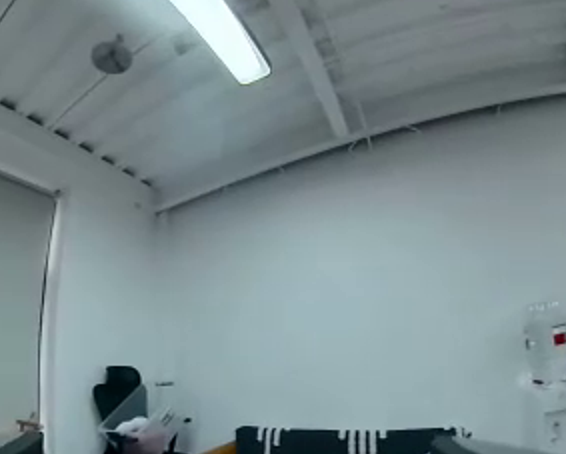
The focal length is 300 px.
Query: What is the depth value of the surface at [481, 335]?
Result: 165.4 centimeters.
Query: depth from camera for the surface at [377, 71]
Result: 204.8 centimeters.
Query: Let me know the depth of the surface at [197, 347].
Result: 233.8 centimeters.
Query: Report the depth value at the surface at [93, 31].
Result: 142.5 centimeters.
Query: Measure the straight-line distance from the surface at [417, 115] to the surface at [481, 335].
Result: 152.6 centimeters.
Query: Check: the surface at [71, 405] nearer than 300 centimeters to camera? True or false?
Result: True.
